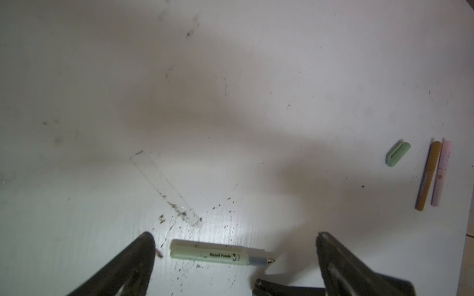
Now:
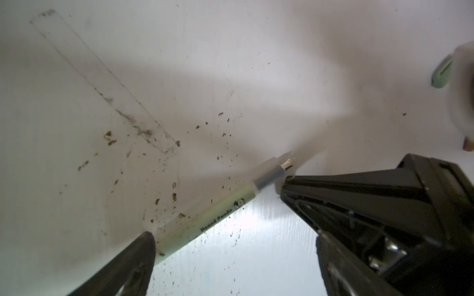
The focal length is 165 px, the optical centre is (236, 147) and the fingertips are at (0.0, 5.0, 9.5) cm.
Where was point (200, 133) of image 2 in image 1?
[215, 211]
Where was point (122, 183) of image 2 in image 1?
[165, 245]
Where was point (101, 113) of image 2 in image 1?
[158, 204]
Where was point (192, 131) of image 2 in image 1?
[210, 211]
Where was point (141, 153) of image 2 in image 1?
[178, 226]
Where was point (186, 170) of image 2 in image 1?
[204, 236]
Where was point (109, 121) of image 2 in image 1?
[162, 209]
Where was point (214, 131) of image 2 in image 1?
[224, 209]
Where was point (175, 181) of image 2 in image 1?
[197, 243]
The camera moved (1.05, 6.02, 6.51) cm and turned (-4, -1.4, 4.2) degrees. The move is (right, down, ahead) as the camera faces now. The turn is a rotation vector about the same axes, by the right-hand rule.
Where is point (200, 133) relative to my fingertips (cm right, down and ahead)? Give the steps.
Same point in image 1: (215, 211)
Lens distortion: small, but non-square pixels can throw off triangulation
Depth by eye ≈ 10.9 cm
Right of the camera = (x - centre x) * depth / focal length = (200 - 236) * 10.9 / 165 = -2.4 cm
Down from the camera = (y - centre y) * depth / focal length = (133 - 147) * 10.9 / 165 = -0.9 cm
From the fingertips = (right, down, depth) - fingertips = (-2.4, -0.9, 10.9) - (0.0, 5.0, 9.5) = (-2.4, -5.9, 1.4) cm
Would closing now pinch that exact spot? no
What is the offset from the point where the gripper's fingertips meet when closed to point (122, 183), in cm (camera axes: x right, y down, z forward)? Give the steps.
Same point in image 1: (165, 245)
Lens distortion: small
With the camera's turn undone = (165, 245) rotated by (4, 1.4, -4.2) degrees = (179, 234)
Shift in x = 179 - 122 = 57 px
Pixels from centre = 179 - 236 = -57 px
Depth = (focal length * move right - pixels from centre * move ahead) / shift = (165 * 1.05 - (-57) * 6.51) / 57 = (173.25 - (-371.07)) / 57 = 544.32 / 57 = 9.5 cm
Right of the camera = (x - centre x) * depth / focal length = (122 - 236) * 9.5 / 165 = -6.6 cm
Down from the camera = (y - centre y) * depth / focal length = (183 - 147) * 9.5 / 165 = 2.1 cm
From the fingertips = (right, down, depth) - fingertips = (-6.6, 2.1, 9.5) - (0.0, 5.0, 9.5) = (-6.6, -2.9, 0.0) cm
Would closing now pinch that exact spot? no
